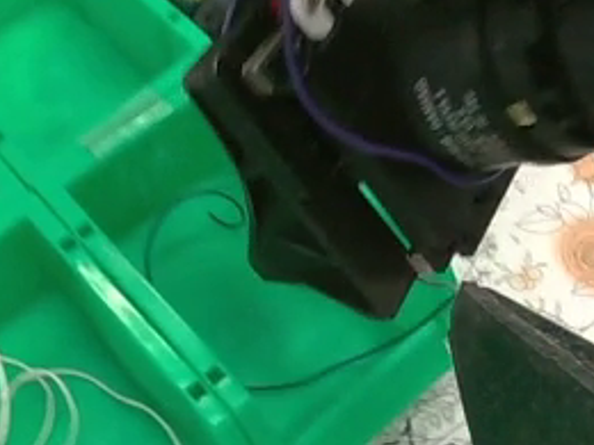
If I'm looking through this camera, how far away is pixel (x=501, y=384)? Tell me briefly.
Looks like 0.130 meters.
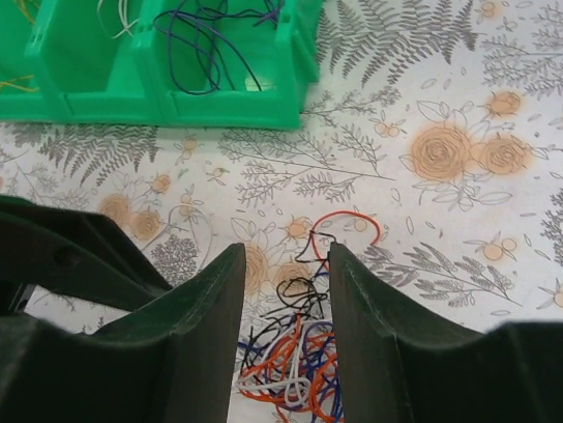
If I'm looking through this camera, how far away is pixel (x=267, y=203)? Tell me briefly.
Looks like 0.328 meters.
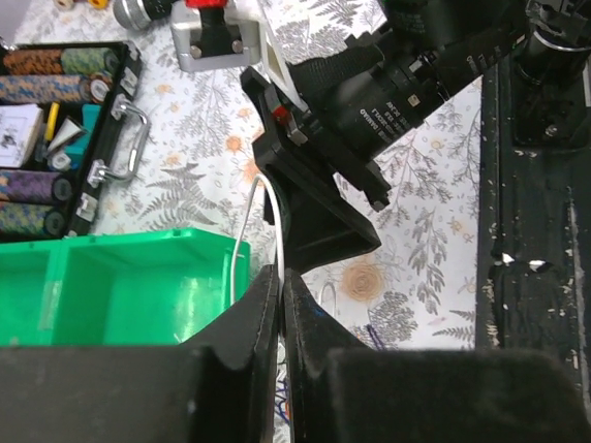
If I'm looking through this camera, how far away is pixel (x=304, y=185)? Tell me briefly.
Looks like 0.210 meters.
